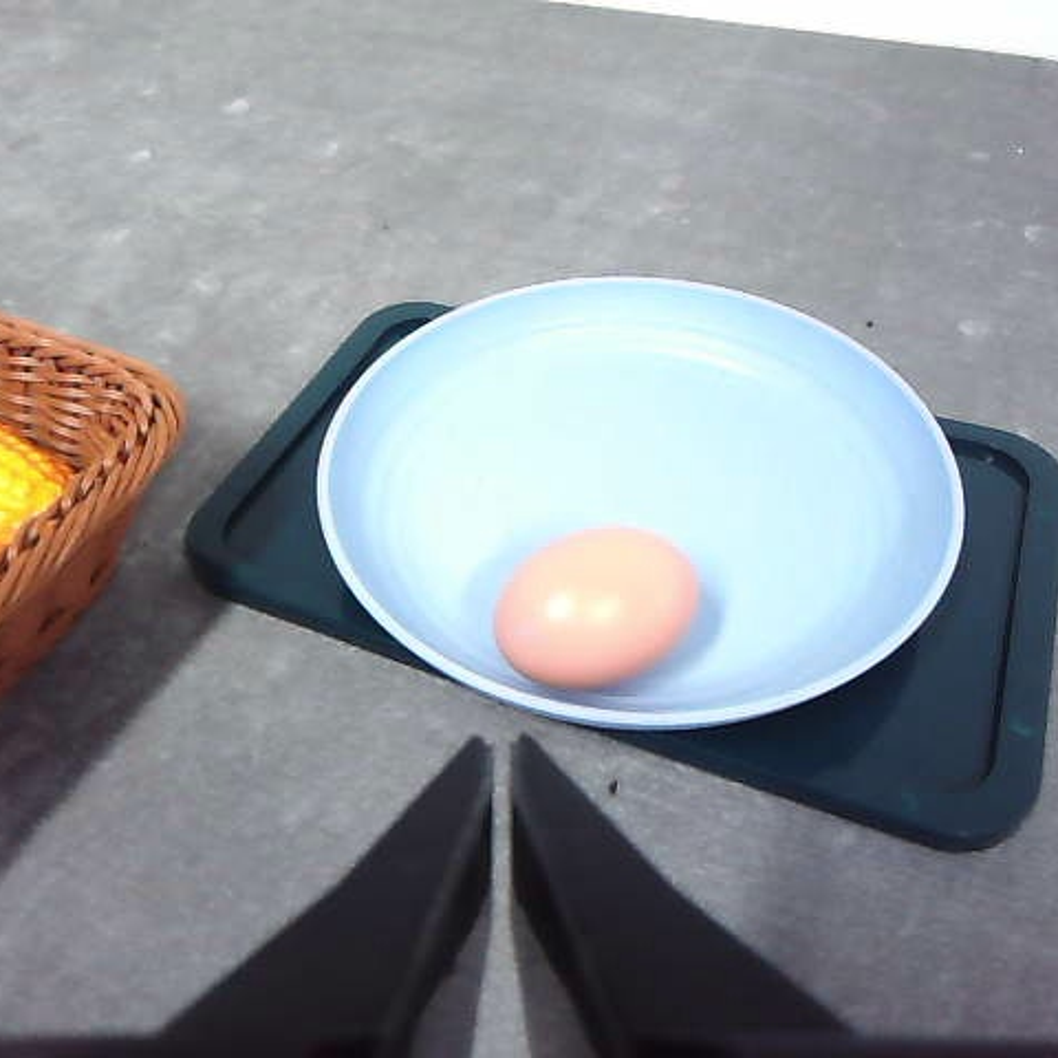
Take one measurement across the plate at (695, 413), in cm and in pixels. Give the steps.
True size: about 19.2 cm
Edge pixels: (318, 503), (962, 503)
Size in the image = 962 - 318 = 644 px
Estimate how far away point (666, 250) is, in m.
0.46
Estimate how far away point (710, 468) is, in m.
0.34
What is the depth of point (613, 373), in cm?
37.3
